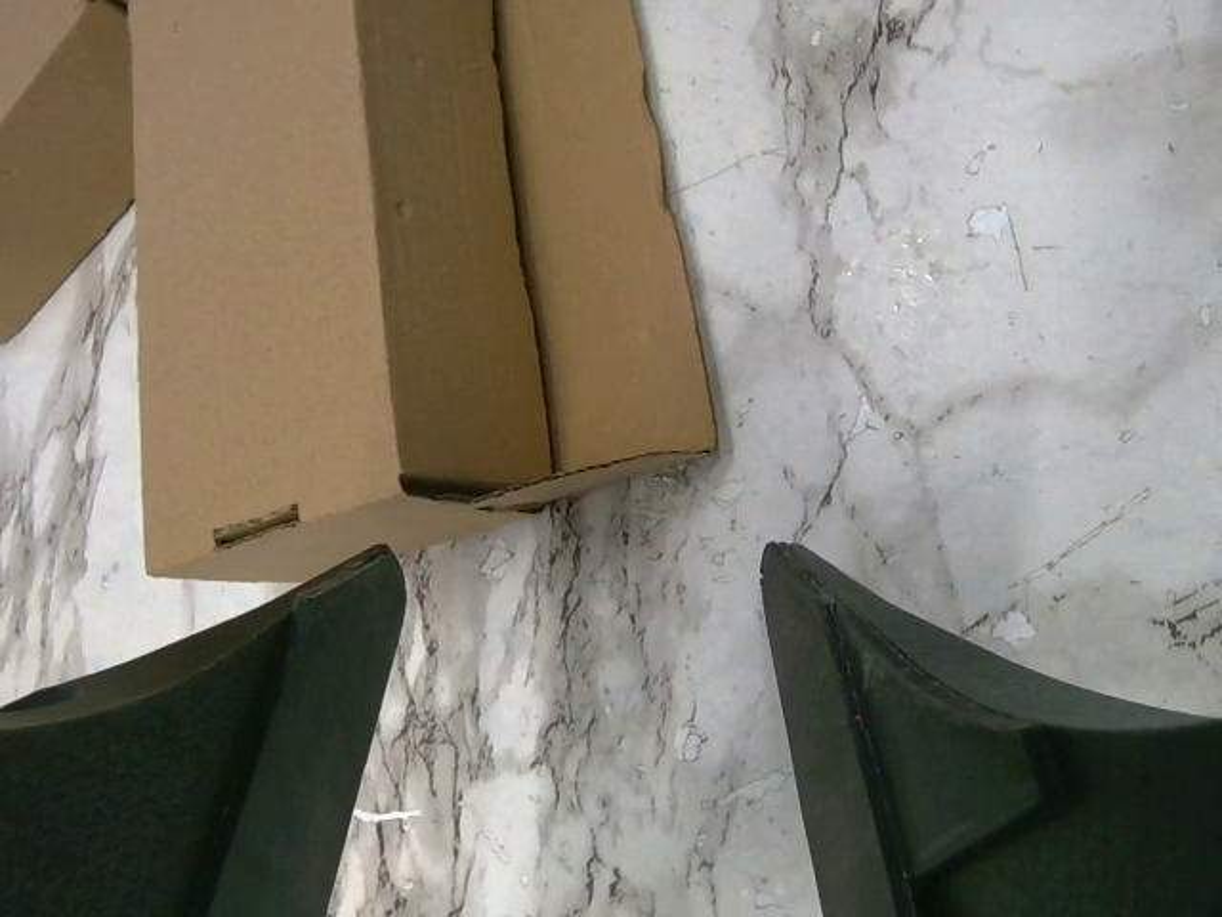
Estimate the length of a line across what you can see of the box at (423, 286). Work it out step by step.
Physical size ≈ 14.6 cm
Opposite edges: (137, 292), (685, 281)
Apparent size = √((685 − 137)² + (292 − 281)²) = 548 px
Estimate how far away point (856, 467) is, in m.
0.161
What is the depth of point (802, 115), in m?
0.177
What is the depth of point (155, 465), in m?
0.187
